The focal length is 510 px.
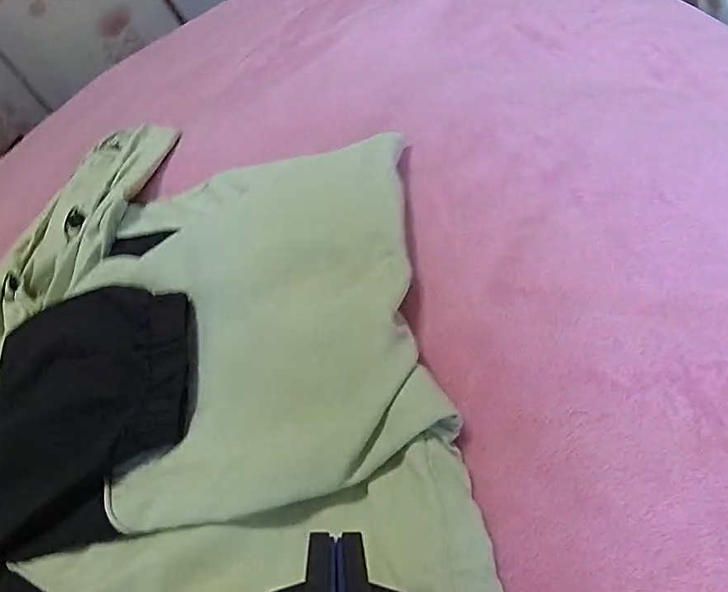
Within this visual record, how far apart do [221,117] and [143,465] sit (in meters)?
0.36

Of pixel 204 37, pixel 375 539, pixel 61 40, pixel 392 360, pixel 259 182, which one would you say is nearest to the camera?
pixel 375 539

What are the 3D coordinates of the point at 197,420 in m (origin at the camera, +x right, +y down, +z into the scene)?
(-0.075, 0.054, 0.210)

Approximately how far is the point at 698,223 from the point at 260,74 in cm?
47.1

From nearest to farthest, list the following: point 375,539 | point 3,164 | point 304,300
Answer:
point 375,539 < point 304,300 < point 3,164

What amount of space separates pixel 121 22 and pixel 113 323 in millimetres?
1878

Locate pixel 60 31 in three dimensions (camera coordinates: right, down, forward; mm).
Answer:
(-1128, -1131, 1523)

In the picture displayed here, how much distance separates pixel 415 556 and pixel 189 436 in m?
0.12

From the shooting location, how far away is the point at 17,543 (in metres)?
0.20

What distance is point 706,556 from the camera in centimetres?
11.1

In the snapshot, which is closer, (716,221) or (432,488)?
(432,488)

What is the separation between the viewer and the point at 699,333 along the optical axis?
0.516ft

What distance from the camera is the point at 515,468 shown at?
15.3cm

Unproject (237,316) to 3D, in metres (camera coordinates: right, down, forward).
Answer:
(-0.061, 0.009, 0.238)

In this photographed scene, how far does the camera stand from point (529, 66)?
316 mm

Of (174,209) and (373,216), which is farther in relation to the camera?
(174,209)

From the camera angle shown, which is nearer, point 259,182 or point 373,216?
point 373,216

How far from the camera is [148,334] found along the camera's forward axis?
264 mm

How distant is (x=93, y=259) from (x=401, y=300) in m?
0.26

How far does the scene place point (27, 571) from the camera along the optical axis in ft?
0.63

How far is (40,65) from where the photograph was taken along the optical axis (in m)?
1.59

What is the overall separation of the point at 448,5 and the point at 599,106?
0.906ft

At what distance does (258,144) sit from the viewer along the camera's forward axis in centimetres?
37.7
